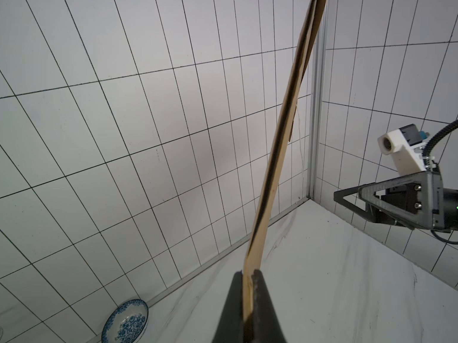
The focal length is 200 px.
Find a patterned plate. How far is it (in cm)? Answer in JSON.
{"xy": [126, 323], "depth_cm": 56.7}
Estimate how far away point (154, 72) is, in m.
0.450
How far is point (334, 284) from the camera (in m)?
0.617
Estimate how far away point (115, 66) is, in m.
0.409
